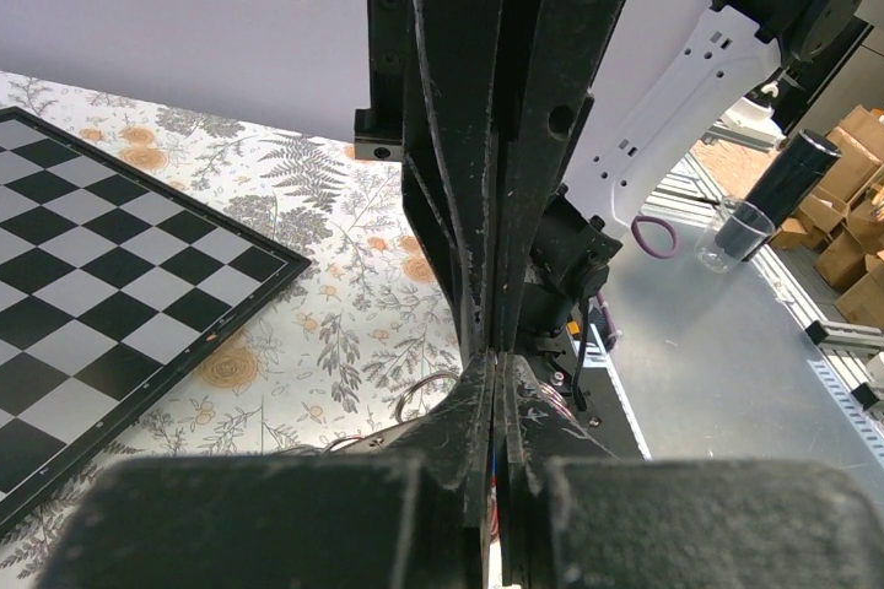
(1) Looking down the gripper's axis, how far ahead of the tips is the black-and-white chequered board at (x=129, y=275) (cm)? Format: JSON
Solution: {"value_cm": 19.7}
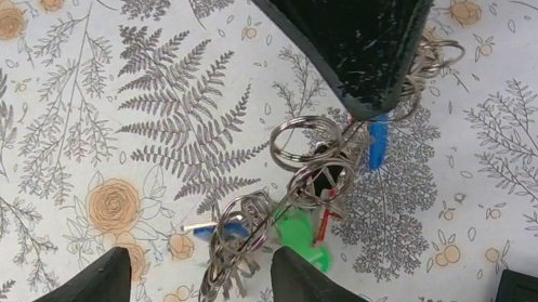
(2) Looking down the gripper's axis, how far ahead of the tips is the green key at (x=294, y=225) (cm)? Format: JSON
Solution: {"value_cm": 10.4}
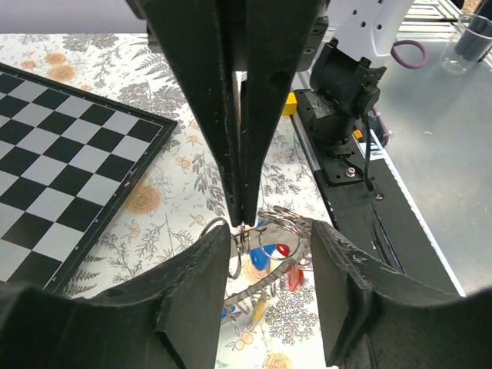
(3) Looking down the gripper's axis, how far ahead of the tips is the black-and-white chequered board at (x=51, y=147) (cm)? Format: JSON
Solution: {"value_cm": 22.3}
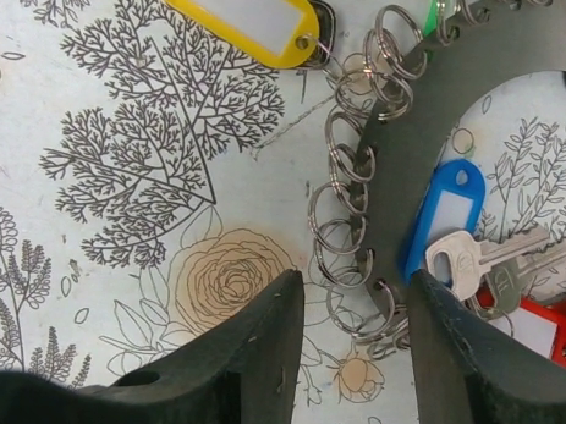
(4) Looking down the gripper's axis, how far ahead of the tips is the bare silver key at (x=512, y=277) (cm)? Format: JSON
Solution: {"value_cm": 2.4}
